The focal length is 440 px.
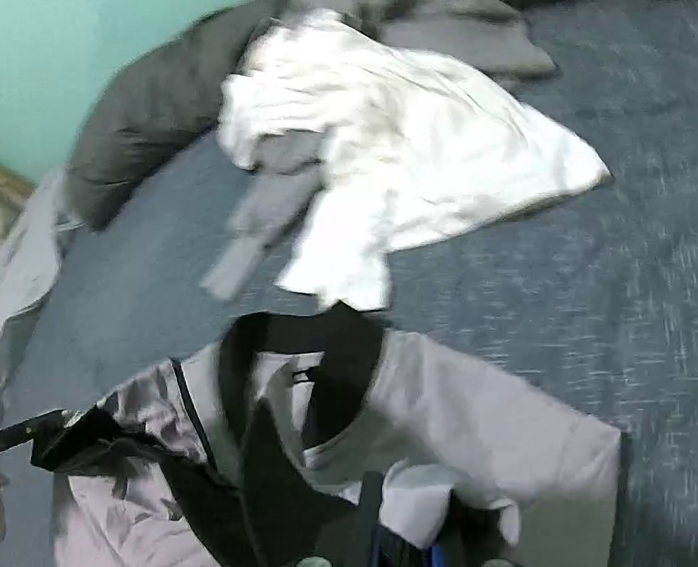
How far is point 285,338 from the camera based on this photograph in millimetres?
359

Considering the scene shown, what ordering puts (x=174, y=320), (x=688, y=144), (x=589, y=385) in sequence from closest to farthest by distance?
1. (x=589, y=385)
2. (x=688, y=144)
3. (x=174, y=320)

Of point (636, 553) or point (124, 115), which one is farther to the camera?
point (124, 115)

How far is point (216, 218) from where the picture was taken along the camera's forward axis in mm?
587

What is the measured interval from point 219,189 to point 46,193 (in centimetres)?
107.0

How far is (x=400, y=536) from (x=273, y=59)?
0.594 metres

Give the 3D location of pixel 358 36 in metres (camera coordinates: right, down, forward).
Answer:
(0.002, -0.286, 0.443)

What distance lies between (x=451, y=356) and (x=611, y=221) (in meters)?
0.152

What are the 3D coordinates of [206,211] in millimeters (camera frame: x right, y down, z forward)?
(-210, -113, 623)

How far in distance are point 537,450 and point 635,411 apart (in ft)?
0.210

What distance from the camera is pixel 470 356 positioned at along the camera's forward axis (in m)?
0.247

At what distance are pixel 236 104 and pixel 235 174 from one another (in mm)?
118

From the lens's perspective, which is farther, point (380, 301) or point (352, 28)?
point (352, 28)

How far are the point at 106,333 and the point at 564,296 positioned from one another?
666 mm

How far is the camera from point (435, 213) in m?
0.352

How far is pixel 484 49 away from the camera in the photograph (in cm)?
41.5

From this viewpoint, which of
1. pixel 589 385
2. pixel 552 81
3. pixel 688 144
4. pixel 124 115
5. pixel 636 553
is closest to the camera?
pixel 636 553

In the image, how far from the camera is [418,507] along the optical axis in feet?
0.282

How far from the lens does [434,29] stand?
441 millimetres

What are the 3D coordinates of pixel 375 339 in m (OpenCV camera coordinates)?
(0.019, 0.039, 0.299)

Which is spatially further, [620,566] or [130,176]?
[130,176]

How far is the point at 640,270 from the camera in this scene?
0.772 feet

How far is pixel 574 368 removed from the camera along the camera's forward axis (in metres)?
0.229
